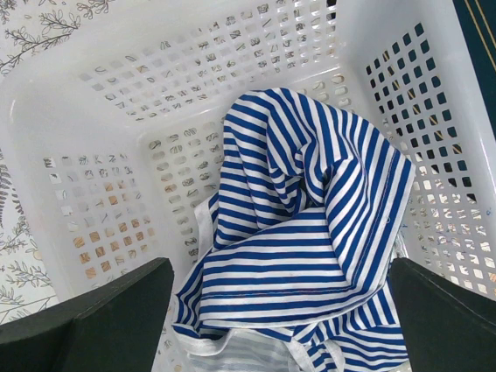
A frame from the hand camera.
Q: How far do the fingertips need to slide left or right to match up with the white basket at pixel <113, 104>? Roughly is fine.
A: Left by 12 cm.
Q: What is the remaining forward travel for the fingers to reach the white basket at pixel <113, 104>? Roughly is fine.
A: Roughly 15 cm.
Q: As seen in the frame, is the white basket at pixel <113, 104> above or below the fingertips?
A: Above.
